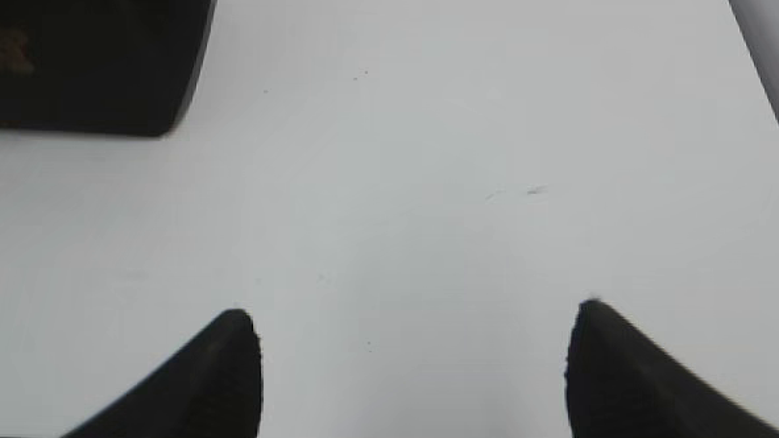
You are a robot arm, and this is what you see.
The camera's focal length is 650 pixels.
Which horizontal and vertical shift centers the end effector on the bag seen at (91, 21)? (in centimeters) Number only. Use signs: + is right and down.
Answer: [-16.9, -2.7]
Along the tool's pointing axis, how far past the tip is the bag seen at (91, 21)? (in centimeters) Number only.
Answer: 26.6
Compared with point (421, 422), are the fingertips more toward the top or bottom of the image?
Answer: top
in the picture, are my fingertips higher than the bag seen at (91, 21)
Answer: no
